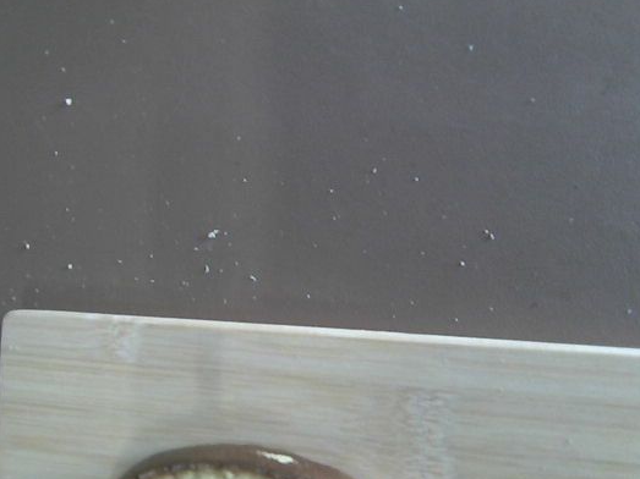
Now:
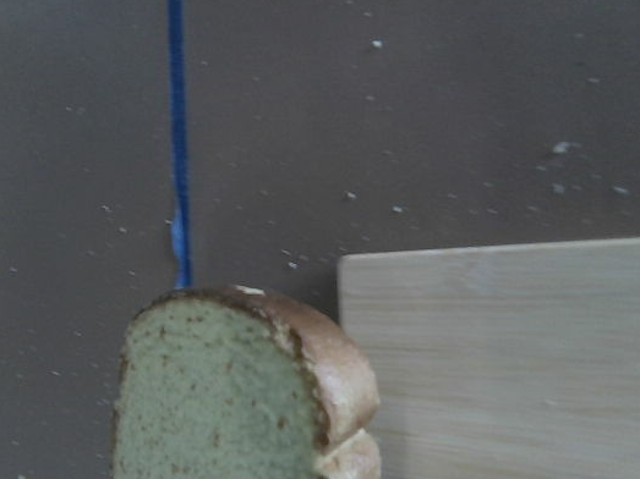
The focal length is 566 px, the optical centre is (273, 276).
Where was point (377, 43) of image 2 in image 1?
[68, 100]
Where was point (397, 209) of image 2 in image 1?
[69, 266]
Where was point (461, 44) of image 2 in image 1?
[142, 121]
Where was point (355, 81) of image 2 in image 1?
[43, 132]
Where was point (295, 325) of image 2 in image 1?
moved
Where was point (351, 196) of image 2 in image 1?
[28, 246]
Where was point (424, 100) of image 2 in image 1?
[105, 166]
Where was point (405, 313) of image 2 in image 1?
[59, 373]
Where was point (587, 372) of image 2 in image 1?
[205, 437]
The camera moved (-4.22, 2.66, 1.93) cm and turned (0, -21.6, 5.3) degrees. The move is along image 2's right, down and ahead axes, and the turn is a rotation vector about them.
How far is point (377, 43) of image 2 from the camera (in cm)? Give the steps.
Match in image 1: (68, 100)
Lens distortion: small
Without the rotation = (68, 100) rotated by (0, 21.6, -5.3) degrees = (275, 120)
Shift in x = 275 - 377 = -102 px
Pixels from centre = 275 - 273 = 2 px
Depth = (focal length × move right - pixels from centre × move ahead) / shift = (566 × (-4.22) - 2 × 1.93) / (-102) = (-2388.52 - 3.86) / (-102) = -2392.38 / (-102) = 23.5 cm
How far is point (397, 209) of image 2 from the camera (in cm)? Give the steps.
Match in image 1: (69, 266)
Lens distortion: small
Without the rotation = (69, 266) rotated by (0, 21.6, -5.3) degrees = (290, 275)
Shift in x = 290 - 397 = -107 px
Pixels from centre = 290 - 273 = 17 px
Depth = (focal length × move right - pixels from centre × move ahead) / shift = (566 × (-4.22) - 17 × 1.93) / (-107) = (-2388.52 - 32.81) / (-107) = -2421.33 / (-107) = 22.6 cm
